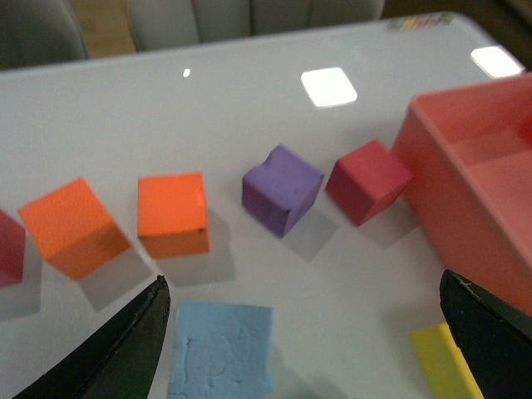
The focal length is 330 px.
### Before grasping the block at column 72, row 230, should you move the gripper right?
No.

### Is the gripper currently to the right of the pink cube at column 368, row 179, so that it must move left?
No.

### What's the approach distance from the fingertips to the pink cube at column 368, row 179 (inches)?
8.8 inches.

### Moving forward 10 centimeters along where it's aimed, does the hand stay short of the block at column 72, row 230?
Yes.

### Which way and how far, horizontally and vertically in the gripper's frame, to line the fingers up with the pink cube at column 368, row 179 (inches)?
3.7 inches to the right / 3.0 inches down.

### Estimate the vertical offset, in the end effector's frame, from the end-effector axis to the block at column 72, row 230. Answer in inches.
3.4 inches down.

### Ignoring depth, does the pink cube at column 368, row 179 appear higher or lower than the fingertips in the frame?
Higher.

